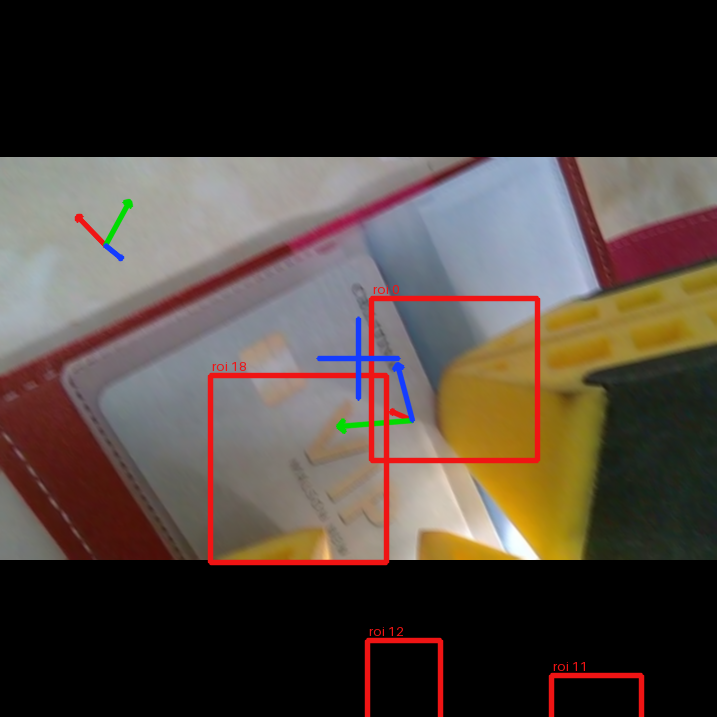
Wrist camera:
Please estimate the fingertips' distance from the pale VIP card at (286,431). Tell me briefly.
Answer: Approximately 2.8 cm.
